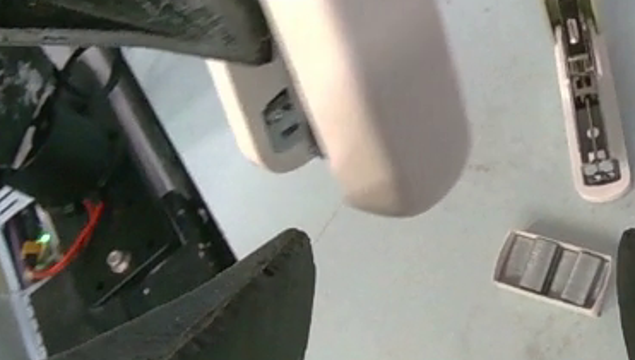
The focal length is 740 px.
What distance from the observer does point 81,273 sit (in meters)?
0.511

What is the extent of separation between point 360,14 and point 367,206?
40 millimetres

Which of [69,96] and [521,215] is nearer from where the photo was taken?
[521,215]

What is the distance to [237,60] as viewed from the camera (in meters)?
0.144

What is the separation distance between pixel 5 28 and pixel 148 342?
99 millimetres

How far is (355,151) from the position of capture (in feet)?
0.466

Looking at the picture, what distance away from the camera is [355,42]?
5.08 inches

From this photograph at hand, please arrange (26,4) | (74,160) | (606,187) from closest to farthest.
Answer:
1. (26,4)
2. (606,187)
3. (74,160)

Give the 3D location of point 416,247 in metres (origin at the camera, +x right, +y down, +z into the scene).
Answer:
(0.056, 0.038, 0.412)

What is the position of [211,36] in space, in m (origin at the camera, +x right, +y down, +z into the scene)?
(-0.019, -0.027, 0.143)

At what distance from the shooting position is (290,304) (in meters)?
0.134

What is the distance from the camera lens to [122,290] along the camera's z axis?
490 mm

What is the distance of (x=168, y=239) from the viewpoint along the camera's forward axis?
19.24 inches

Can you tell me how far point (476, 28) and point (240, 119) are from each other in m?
0.320

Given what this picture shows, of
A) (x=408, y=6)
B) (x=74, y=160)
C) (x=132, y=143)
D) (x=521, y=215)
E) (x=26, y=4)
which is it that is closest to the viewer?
(x=408, y=6)

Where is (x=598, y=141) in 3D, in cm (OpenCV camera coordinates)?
(14.5, -2.0, 36.3)

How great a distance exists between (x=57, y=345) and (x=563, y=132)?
1.103 feet

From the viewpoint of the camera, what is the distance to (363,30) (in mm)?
130

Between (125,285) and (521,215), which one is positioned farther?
(125,285)

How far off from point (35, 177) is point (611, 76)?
0.352 metres

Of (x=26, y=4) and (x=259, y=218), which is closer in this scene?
(x=26, y=4)

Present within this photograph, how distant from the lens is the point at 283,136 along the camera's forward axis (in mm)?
167

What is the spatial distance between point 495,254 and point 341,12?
0.285 metres
